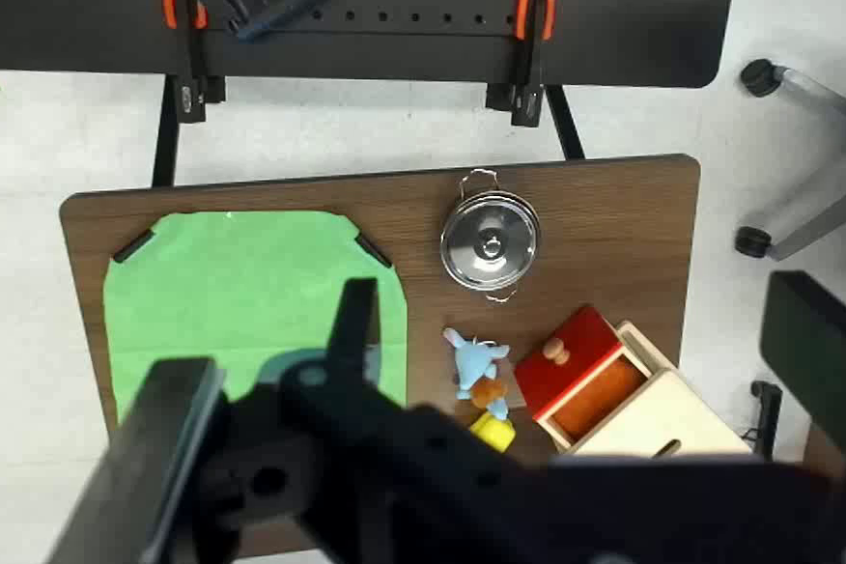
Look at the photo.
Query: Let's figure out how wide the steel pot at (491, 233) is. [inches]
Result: roughly 3.6 inches
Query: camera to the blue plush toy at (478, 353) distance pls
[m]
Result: roughly 0.721 metres
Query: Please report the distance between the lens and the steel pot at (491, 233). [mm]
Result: roughly 671 millimetres
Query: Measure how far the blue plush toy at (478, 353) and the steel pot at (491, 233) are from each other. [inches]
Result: roughly 5.3 inches
